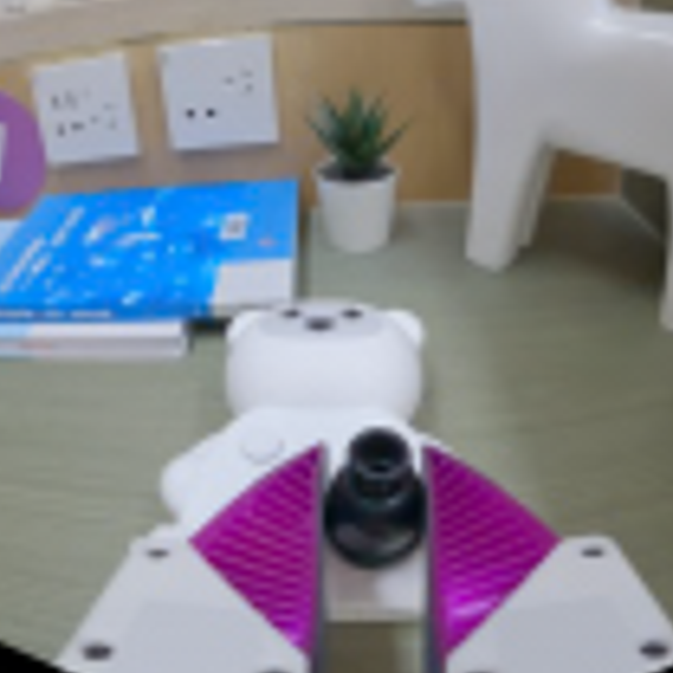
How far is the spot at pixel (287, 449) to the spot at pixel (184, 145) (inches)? 11.8 inches.
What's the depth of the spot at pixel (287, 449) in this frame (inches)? 8.5 inches.
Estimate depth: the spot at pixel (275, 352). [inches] 9.3 inches.
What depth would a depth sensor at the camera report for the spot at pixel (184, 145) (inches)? 16.6 inches.
